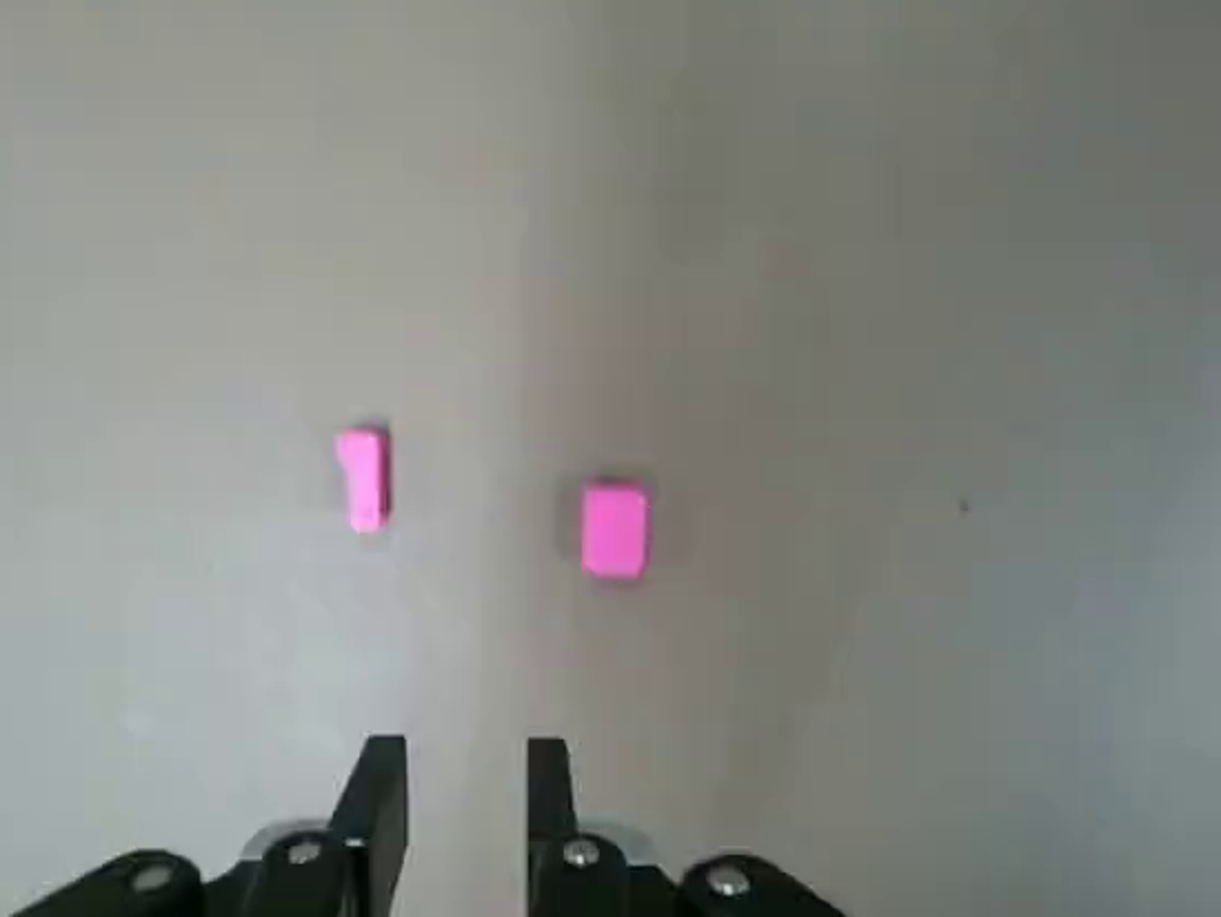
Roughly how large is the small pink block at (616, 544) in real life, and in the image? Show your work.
Physical size ≈ 3.6 cm
Edges: (616, 485), (616, 578)
Size in pixels = 578 − 485 = 93 px
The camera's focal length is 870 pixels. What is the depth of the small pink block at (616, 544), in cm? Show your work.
Depth = focal length × physical size / size in pixels = 870 × 3.6 / 93 = 33.7 cm
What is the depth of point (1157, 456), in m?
0.326
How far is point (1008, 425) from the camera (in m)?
0.326
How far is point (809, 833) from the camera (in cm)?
35.5
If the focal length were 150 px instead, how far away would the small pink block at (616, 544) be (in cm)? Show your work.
Depth = focal length × physical size / size in pixels = 150 × 3.6 / 93 = 5.8 cm
